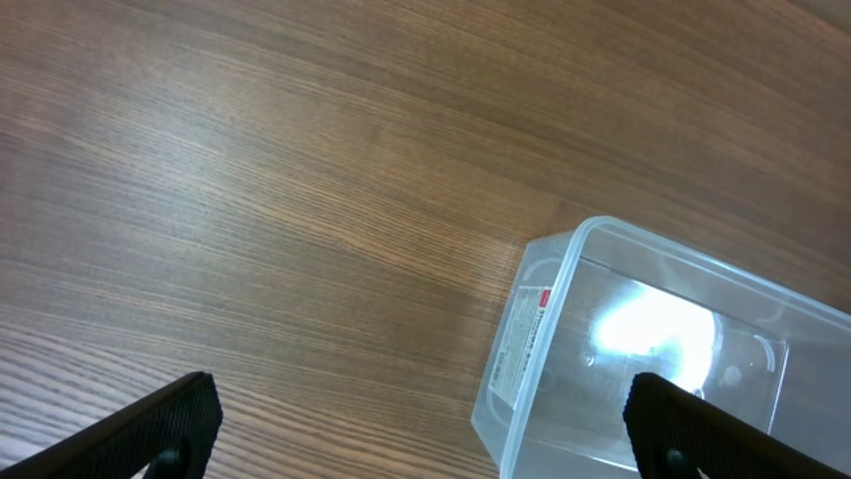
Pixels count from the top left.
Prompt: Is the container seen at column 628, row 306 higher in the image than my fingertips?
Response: Yes.

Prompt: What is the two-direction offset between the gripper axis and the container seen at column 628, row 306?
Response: 7.0 inches right / 5.8 inches down.

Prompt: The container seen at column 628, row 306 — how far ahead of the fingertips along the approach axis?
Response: ~9.7 inches.

